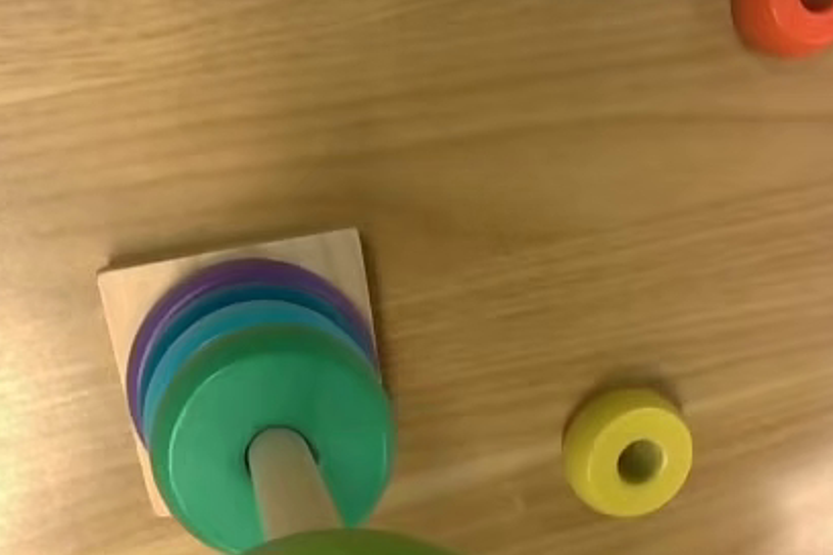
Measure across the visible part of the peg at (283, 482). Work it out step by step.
Real span ≈ 1.4 cm
Endpoints: (253, 489), (318, 474)
Span in pixels = √((318 − 253)² + (489 − 474)²) = 67 px
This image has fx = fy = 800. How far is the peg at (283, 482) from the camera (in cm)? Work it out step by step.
Distance from the camera = focal length × real span / span in pixels = 800 × 1.4 / 67 = 16.7 cm
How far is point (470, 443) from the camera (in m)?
0.304
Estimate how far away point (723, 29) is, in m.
0.282
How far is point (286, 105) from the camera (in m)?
0.261
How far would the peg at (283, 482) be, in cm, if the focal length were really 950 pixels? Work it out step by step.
Distance from the camera = focal length × real span / span in pixels = 950 × 1.4 / 67 = 19.9 cm
